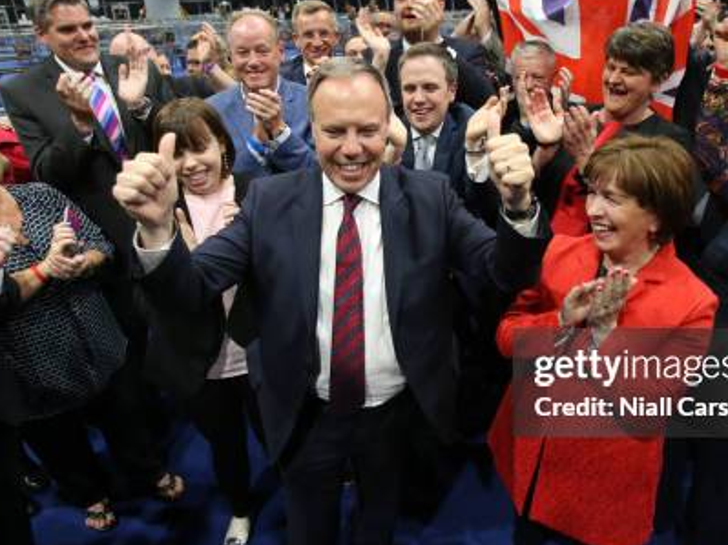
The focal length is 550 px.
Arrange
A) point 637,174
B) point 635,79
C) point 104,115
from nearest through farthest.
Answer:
point 637,174 → point 635,79 → point 104,115

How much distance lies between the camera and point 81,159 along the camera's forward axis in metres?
2.68

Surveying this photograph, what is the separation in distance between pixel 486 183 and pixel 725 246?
2.97 feet

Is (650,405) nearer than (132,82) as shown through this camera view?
Yes

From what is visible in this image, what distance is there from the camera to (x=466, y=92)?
314cm

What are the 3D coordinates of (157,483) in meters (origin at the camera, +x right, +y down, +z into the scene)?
(-1.02, 1.06, 2.88)

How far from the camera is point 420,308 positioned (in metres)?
1.69

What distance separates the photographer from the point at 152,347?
1.99 m

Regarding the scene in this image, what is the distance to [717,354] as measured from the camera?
1863 mm

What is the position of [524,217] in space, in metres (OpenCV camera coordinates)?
(0.39, -0.13, 1.31)

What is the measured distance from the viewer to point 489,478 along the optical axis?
286 cm

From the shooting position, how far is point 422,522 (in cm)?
266

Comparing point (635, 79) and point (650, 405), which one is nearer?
point (650, 405)

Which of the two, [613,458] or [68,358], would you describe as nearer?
[613,458]

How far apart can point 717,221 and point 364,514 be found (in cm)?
184

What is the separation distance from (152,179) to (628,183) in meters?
1.24

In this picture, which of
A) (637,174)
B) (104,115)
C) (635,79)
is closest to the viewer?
(637,174)

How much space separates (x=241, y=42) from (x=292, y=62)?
117 cm

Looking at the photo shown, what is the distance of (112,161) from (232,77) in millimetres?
2146

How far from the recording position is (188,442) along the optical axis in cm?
337

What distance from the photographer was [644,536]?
1754 millimetres

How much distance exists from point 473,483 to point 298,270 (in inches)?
70.9

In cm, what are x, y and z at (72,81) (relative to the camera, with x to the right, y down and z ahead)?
(-125, -83, 251)
